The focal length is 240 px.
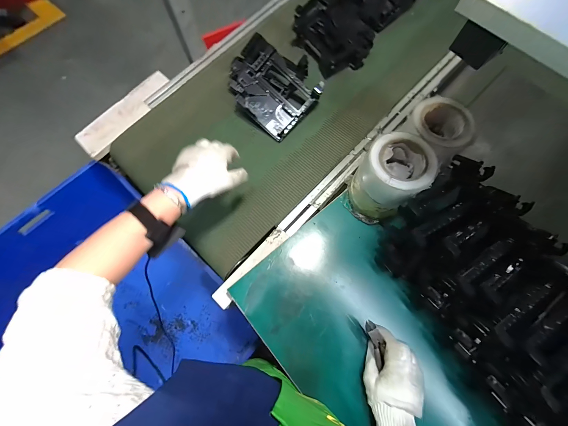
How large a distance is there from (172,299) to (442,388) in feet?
2.976

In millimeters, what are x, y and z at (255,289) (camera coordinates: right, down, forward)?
(-59, 159, 509)

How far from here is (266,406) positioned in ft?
0.778

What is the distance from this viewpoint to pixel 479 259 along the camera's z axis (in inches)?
15.04

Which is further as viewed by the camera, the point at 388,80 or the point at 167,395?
the point at 388,80

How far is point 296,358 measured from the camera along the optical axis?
46.4cm

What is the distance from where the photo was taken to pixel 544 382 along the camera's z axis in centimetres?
33.2

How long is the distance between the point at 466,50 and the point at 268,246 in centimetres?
45.4

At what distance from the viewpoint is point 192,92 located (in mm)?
701

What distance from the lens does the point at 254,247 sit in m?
0.563

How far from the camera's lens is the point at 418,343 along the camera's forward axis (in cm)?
50.4

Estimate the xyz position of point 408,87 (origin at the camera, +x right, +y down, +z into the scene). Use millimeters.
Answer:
(343, -347, 672)

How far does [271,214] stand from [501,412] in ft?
1.793

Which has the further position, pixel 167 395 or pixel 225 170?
pixel 225 170

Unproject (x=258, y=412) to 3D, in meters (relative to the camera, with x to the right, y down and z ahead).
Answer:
(-0.024, 0.187, 0.228)

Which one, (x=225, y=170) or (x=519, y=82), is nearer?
(x=225, y=170)

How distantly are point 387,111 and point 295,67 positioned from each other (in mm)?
270

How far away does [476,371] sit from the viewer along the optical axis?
42.5cm

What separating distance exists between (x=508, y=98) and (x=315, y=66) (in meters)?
1.447

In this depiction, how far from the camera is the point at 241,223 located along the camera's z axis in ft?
1.930

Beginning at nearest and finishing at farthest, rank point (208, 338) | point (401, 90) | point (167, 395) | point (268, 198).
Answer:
point (167, 395), point (268, 198), point (401, 90), point (208, 338)

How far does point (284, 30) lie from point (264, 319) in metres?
0.809

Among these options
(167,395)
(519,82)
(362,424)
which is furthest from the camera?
(519,82)
